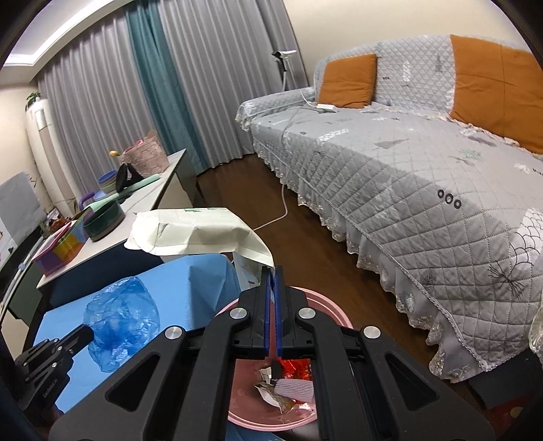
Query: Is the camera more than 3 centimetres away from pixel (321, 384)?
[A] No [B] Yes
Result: B
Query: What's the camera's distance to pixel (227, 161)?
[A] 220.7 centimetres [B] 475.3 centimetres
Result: A
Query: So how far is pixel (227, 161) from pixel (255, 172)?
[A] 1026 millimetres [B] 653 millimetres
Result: B
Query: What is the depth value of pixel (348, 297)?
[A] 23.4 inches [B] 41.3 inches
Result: A
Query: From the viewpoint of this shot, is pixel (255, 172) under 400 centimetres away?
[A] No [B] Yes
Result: B
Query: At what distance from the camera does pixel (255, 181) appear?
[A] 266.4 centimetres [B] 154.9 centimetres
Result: B
